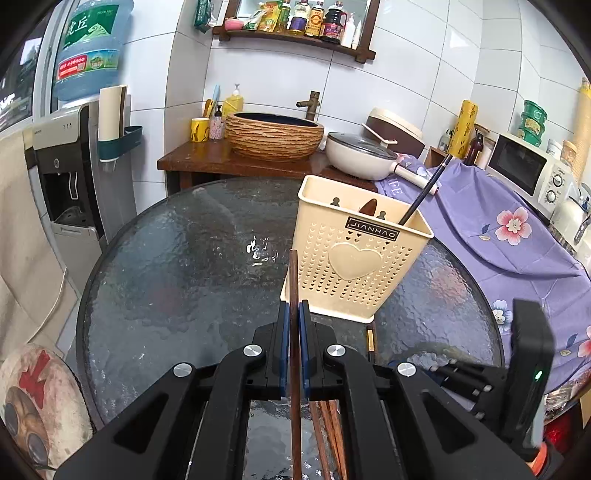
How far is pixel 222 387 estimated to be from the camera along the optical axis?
2.37 inches

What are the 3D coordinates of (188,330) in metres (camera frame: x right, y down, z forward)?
(-0.127, 0.098, 0.236)

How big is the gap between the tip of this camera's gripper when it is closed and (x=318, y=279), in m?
0.133

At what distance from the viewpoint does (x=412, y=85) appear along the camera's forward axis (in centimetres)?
85.7

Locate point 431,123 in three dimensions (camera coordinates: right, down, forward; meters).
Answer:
(0.784, -0.723, 0.986)

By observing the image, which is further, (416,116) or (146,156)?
(416,116)

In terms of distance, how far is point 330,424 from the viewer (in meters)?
0.173

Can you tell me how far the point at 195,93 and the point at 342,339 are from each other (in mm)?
1092

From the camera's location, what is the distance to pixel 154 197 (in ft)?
2.592

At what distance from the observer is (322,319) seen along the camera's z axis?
288mm

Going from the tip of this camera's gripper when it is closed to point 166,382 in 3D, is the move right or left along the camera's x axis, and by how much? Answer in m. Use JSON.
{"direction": "left", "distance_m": 0.044}

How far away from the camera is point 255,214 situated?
1.531ft

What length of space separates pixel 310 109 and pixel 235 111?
0.348 metres

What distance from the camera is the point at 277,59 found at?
0.798m

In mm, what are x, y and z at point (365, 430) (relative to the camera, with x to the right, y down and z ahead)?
(19, 48, 43)

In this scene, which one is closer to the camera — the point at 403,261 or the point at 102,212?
the point at 403,261

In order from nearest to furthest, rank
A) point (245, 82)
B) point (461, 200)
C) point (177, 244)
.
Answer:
1. point (177, 244)
2. point (461, 200)
3. point (245, 82)

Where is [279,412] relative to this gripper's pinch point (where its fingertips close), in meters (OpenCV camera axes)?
(-0.016, 0.131, 0.055)

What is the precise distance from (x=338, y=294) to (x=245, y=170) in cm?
57.0

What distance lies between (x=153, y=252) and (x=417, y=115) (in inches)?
53.02

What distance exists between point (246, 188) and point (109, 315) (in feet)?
1.433

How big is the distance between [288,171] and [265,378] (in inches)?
27.73

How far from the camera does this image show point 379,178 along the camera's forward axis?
777 mm

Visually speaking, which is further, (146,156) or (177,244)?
(146,156)

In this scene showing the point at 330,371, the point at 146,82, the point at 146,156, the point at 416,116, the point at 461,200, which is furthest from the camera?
the point at 416,116

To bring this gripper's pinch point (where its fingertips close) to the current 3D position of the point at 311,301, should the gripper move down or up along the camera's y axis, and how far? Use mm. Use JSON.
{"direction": "down", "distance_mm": 34}

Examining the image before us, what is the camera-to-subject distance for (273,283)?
1.069ft
